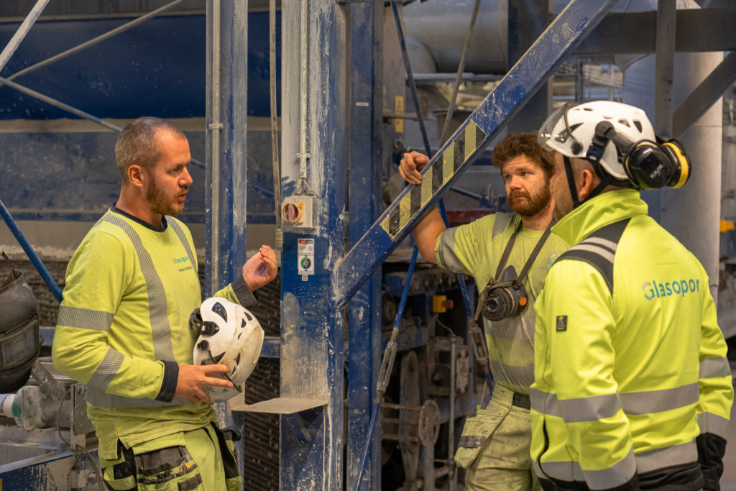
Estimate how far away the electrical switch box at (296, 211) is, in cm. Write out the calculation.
Edges: (280, 211), (315, 211)
Physical span: about 13.9 cm
Apparent span = 315 - 280 = 35 px
Focal length: about 920 px
Depth = focal length * physical span / apparent span = 920 * 13.9 / 35 = 365.4 cm
